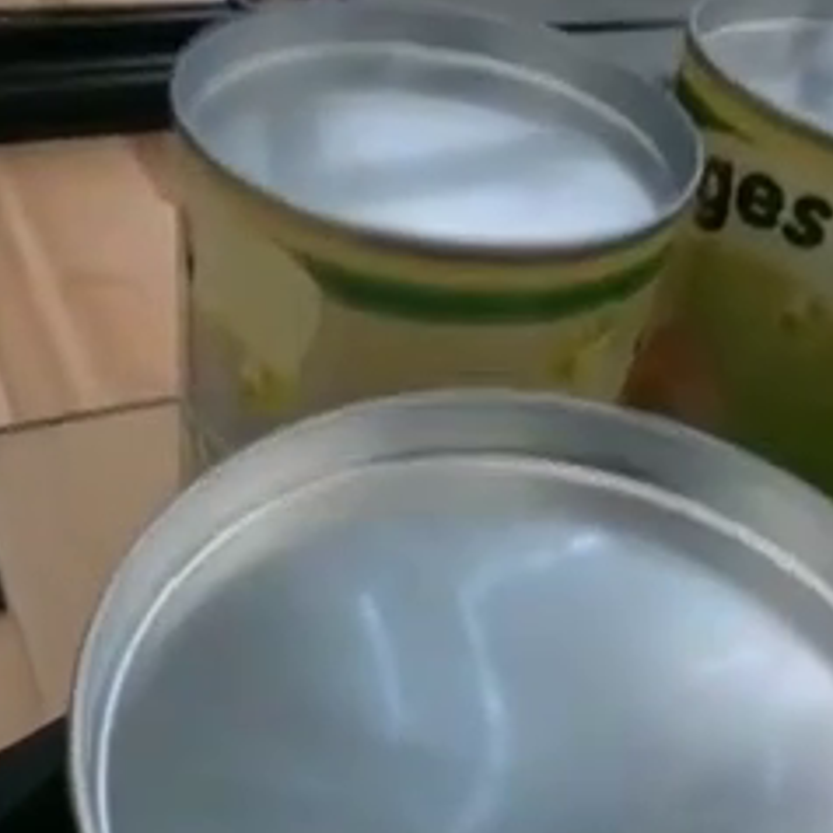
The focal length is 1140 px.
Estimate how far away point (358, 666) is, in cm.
9.2
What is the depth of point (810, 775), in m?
0.09
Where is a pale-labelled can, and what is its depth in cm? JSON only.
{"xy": [435, 180], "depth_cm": 13.5}
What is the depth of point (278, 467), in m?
0.10
